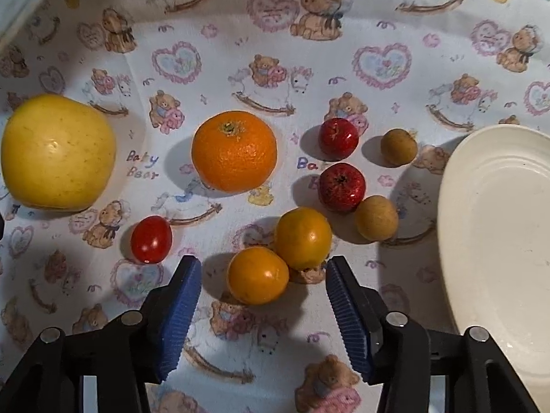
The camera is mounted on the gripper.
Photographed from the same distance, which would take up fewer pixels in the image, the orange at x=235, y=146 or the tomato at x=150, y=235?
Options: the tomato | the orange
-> the tomato
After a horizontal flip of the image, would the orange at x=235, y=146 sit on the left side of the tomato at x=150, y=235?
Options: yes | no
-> yes
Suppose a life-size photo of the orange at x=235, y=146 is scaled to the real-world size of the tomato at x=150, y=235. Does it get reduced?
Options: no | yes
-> yes
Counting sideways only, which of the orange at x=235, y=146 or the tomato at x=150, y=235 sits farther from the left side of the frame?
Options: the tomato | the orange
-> the orange
